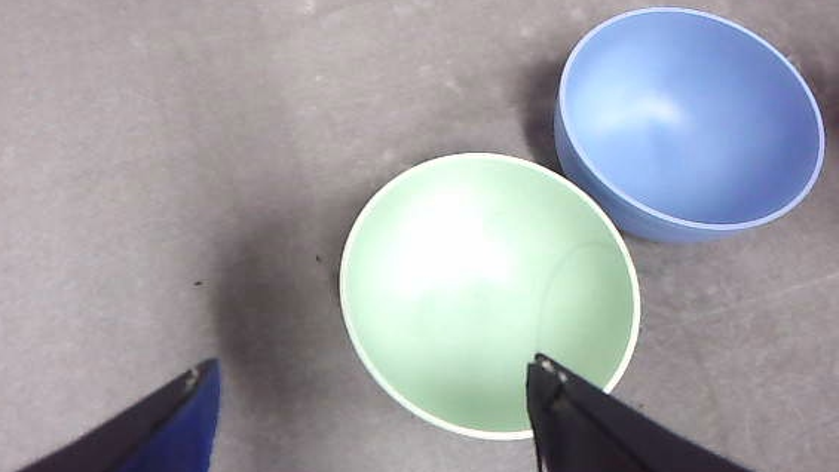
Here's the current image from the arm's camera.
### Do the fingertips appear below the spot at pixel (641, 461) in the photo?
No.

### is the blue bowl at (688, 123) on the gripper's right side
Yes

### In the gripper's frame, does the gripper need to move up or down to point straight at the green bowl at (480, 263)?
Move the gripper down.

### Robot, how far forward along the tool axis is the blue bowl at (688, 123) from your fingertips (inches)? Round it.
That'd be 13 inches.

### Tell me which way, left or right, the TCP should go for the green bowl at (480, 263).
I'd say right.

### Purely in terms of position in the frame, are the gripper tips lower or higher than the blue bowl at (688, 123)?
In the frame, the gripper tips appear lower than the blue bowl at (688, 123).

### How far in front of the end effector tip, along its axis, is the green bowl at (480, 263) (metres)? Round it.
About 0.27 metres, forward only.

